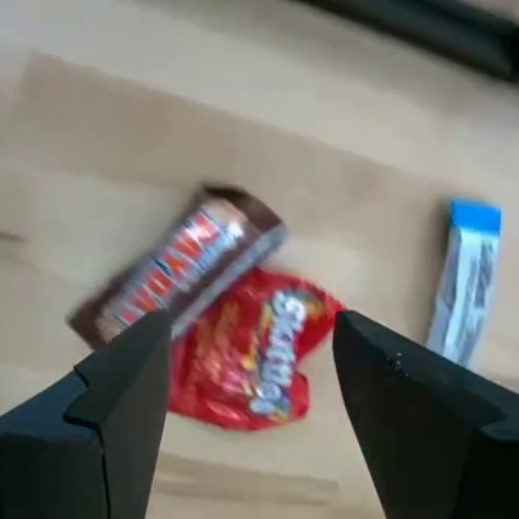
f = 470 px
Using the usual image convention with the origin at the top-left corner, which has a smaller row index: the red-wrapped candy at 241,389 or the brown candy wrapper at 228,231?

The brown candy wrapper.

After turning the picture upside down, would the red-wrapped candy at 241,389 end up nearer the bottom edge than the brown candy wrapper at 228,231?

No.

